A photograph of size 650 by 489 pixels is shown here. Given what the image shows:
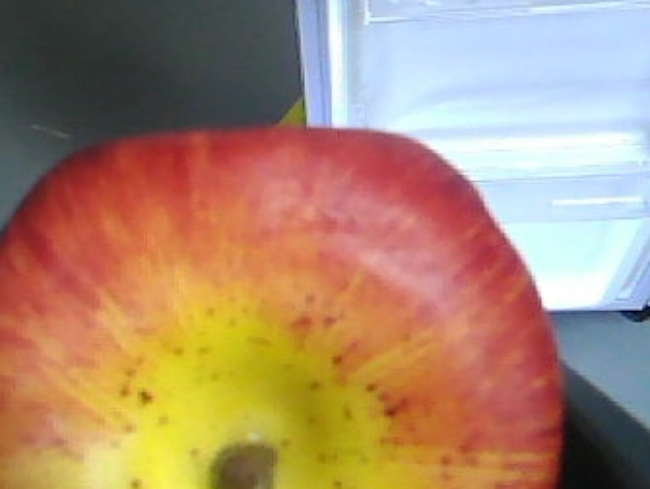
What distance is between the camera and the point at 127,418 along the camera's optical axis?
0.104 m

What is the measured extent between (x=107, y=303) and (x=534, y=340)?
0.049 m

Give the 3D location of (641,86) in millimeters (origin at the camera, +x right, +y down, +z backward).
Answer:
(262, -131, -811)

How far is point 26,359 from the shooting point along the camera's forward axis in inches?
4.16

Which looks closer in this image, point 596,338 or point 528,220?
point 528,220

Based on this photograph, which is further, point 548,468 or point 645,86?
point 645,86

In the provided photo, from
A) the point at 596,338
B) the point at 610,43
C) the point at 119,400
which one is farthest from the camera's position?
the point at 596,338

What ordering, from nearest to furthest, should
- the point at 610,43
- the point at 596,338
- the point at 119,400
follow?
the point at 119,400, the point at 610,43, the point at 596,338

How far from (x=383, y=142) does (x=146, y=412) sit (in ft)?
0.164

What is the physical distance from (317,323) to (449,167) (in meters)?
0.035

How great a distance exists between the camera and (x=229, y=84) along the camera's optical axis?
4.718 ft

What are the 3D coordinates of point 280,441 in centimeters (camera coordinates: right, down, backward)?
(-0.4, 2.1, -10.3)

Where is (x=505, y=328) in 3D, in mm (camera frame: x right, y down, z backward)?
(20, 9, -110)

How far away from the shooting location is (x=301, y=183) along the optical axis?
12.1 cm

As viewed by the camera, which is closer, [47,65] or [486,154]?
[486,154]

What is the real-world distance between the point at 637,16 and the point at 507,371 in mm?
685

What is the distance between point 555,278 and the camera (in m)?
1.071

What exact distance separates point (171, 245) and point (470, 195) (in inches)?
1.59

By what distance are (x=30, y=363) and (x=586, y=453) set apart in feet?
0.192

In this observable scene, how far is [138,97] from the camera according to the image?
1.435m

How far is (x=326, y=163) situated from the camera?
4.89 inches

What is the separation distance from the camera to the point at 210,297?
0.110m

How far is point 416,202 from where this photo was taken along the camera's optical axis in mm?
122
